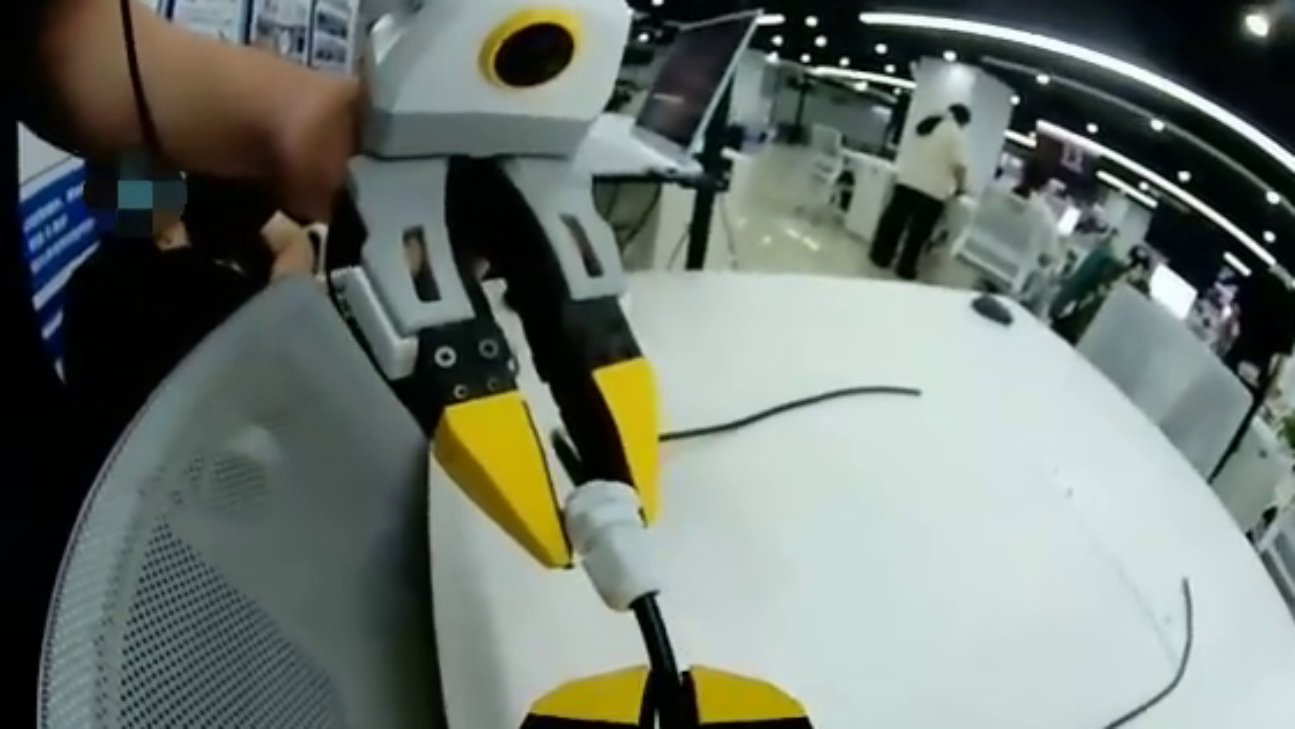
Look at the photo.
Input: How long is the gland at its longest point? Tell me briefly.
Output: Looks like 1.3 inches.
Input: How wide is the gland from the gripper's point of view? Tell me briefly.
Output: About 0.8 inches, judging by the image.
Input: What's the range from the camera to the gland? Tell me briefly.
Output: Looks like 4.8 inches.
